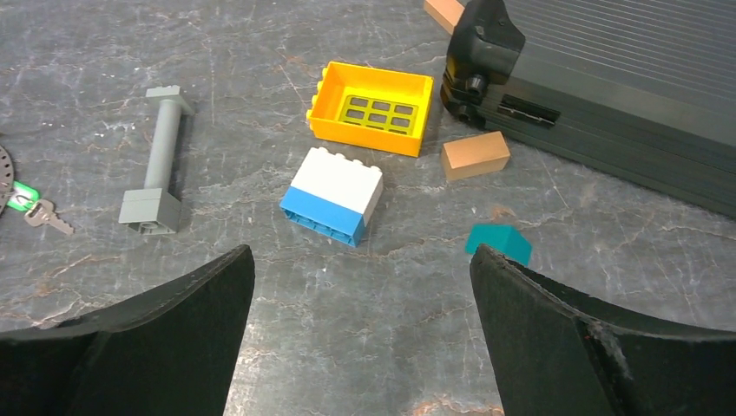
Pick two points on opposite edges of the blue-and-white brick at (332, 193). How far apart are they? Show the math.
True span ≈ 6.8 cm
Edge pixels: (294, 177), (372, 210)
Apparent span = √((372 − 294)² + (210 − 177)²) = 85 px
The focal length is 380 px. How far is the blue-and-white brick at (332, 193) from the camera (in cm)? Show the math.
Depth = focal length × true span / apparent span = 380 × 6.8 / 85 = 30.4 cm
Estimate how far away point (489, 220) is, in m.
0.310
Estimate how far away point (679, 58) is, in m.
0.239
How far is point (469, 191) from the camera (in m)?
0.321
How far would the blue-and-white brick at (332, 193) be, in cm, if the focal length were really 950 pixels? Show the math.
Depth = focal length × true span / apparent span = 950 × 6.8 / 85 = 76.0 cm
